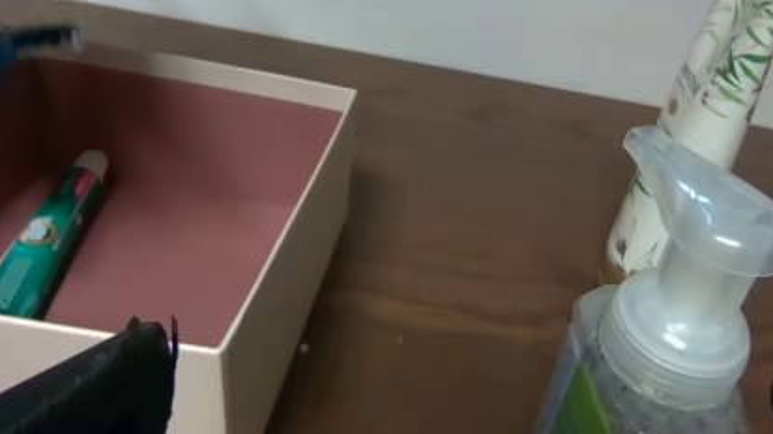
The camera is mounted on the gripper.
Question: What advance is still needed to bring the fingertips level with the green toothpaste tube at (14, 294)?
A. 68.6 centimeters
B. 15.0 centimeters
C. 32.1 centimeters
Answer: B

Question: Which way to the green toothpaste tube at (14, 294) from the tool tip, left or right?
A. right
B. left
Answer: B

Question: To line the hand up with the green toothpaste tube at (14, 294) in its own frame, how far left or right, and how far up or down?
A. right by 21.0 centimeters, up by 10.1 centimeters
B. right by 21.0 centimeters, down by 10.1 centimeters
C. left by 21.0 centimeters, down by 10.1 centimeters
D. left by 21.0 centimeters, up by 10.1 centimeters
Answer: C

